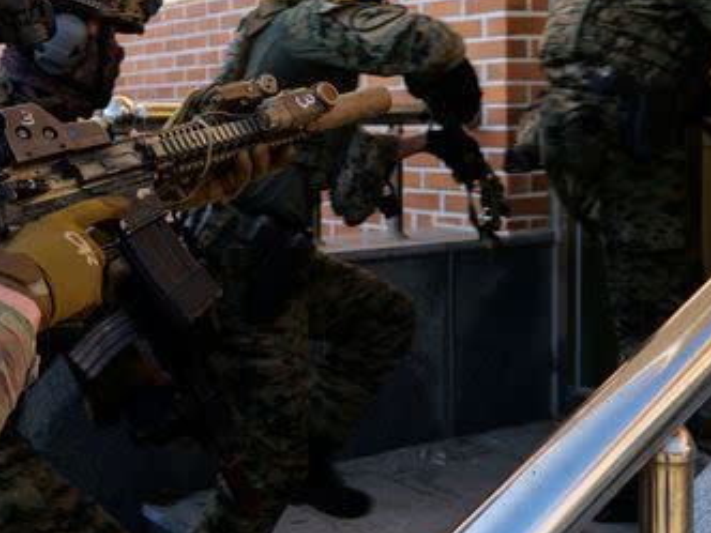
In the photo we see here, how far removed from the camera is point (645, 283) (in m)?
3.78

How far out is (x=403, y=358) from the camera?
4163 mm

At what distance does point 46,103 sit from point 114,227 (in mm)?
653

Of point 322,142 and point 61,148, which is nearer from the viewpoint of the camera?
point 61,148

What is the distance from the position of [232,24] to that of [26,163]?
13.1 ft

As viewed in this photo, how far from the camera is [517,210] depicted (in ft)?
15.1

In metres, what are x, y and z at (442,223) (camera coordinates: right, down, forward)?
(0.33, -0.17, 4.72)

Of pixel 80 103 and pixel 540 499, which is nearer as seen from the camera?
pixel 540 499

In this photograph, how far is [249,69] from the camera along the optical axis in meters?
3.33

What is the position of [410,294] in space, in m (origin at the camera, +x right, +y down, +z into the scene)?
(0.19, 0.10, 4.29)

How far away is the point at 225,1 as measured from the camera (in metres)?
5.96

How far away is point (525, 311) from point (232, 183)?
7.28 feet

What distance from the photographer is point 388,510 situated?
152 inches

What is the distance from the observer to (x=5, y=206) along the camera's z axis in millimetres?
1965

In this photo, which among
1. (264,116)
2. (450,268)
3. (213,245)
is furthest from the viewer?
(450,268)

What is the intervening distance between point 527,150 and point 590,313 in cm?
95

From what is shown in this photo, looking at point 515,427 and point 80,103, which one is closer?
point 80,103

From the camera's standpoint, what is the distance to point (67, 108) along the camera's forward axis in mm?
2746

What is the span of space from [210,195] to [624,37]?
5.46ft

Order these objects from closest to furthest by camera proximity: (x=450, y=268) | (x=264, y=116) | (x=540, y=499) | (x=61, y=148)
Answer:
1. (x=540, y=499)
2. (x=61, y=148)
3. (x=264, y=116)
4. (x=450, y=268)

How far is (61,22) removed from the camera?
2692 millimetres

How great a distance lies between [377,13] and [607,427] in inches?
80.0

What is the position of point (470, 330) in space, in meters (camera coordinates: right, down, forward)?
(0.42, 0.24, 4.54)
